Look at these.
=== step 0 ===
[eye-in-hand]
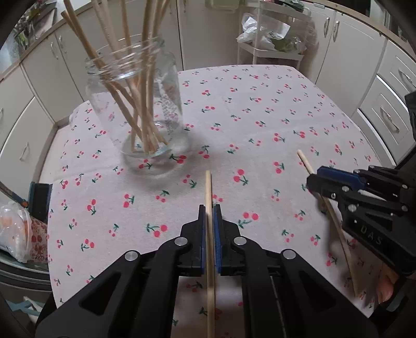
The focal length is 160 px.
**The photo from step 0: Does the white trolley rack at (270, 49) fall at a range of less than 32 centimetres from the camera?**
nope

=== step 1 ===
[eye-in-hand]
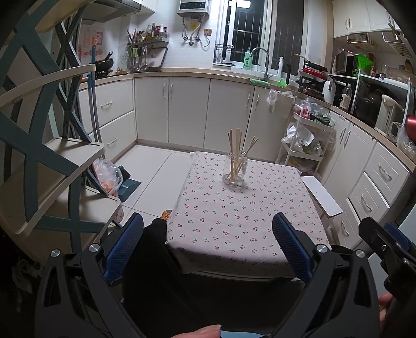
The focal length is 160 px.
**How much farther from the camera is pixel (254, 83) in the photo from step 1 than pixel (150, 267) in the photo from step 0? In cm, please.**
112.9 centimetres

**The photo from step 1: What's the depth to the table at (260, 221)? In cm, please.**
48.9 centimetres

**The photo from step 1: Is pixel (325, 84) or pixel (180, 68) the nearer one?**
pixel (325, 84)

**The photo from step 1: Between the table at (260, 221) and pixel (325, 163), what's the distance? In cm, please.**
110.7 centimetres

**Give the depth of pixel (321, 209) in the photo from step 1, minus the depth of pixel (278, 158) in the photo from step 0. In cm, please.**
59.1 centimetres

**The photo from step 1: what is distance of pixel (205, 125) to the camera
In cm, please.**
151.3 centimetres

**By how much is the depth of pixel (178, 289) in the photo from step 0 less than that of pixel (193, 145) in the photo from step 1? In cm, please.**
156.5 centimetres

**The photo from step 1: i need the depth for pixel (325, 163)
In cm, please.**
113.2 centimetres

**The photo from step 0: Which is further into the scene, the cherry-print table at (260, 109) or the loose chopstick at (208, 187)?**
the cherry-print table

